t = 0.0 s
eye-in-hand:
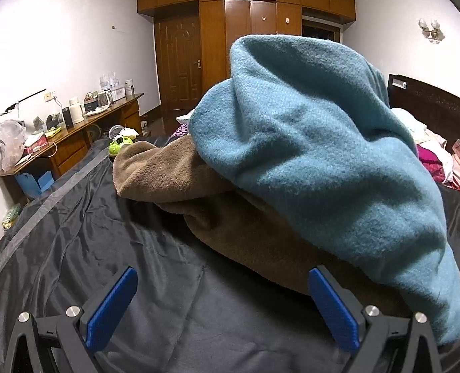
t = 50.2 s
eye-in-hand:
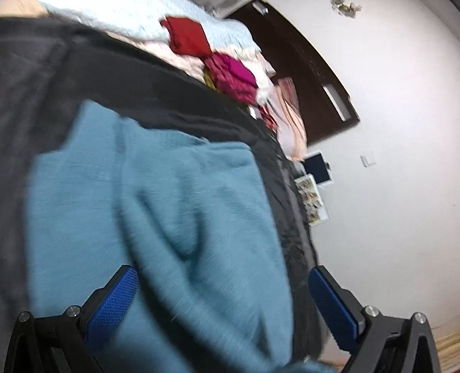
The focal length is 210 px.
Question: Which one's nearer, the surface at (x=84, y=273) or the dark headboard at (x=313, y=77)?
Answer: the surface at (x=84, y=273)

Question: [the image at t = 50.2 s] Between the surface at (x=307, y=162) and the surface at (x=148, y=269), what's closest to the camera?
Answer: the surface at (x=148, y=269)

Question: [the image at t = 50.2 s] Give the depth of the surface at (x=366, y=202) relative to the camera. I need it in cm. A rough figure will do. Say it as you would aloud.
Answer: one hundred nineteen centimetres

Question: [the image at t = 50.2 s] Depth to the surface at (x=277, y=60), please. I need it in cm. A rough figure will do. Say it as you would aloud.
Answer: one hundred forty-six centimetres

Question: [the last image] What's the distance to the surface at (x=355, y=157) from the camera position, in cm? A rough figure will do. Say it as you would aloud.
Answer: one hundred twenty-three centimetres

